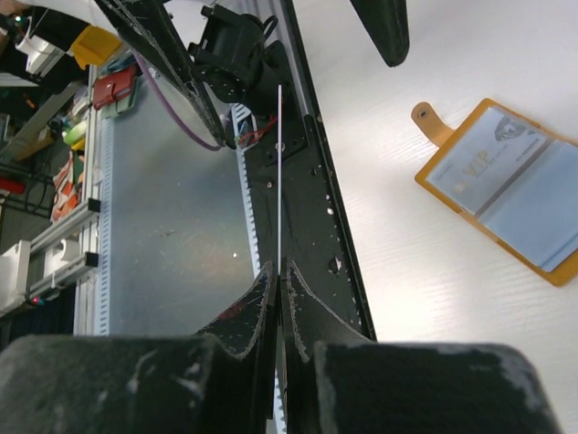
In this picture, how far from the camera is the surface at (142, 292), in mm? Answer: 598 mm, roughly.
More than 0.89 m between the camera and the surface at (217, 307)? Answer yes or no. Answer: No
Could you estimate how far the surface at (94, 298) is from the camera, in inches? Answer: It's about 27.0 in away.
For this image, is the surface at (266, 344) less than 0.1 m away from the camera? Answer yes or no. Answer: Yes
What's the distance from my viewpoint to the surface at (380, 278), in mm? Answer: It's roughly 371 mm from the lens.
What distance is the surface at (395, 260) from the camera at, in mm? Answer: Its depth is about 366 mm.
